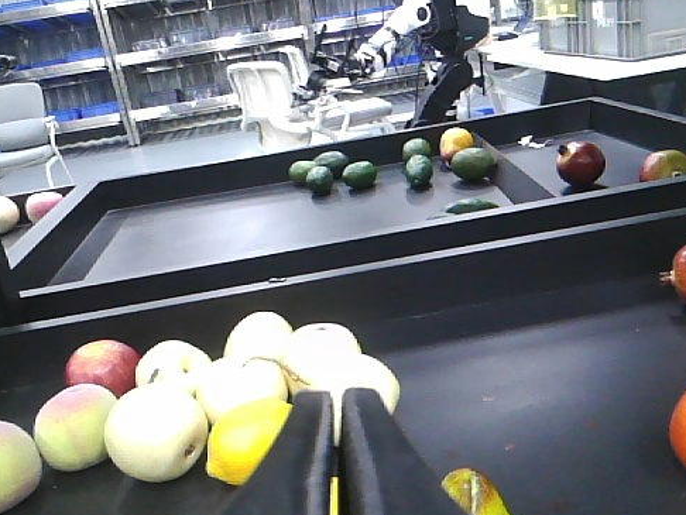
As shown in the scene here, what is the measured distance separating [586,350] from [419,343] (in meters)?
0.176

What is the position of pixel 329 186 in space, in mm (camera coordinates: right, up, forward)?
(-29, 148, 1469)

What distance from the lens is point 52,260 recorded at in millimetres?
1178

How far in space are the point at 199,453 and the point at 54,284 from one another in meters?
0.624

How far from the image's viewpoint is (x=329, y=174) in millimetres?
1470

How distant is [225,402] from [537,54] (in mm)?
2509

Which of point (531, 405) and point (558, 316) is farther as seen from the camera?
point (558, 316)

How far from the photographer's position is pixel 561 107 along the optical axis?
1.636 meters

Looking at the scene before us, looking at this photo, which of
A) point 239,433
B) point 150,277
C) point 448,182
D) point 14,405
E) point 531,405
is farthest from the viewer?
point 448,182

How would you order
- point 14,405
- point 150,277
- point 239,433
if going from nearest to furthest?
point 239,433, point 14,405, point 150,277

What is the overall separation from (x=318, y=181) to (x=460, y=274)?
65.7 cm

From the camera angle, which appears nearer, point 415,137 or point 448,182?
point 448,182

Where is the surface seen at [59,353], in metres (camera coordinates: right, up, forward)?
(-0.337, -0.115, 0.827)

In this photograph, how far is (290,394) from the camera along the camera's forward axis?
669 millimetres

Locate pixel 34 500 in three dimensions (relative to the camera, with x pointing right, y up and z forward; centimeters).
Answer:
(-27.4, -21.6, 61.9)

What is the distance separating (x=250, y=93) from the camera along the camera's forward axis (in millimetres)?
3166

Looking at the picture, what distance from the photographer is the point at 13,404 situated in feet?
2.618

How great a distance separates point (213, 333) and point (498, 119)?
3.378 ft

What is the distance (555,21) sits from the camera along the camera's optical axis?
8.618ft

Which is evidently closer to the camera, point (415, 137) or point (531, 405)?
point (531, 405)

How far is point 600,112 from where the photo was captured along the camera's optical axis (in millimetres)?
1587

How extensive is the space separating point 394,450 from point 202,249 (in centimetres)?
115.4

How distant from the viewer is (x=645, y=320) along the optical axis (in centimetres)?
76.5
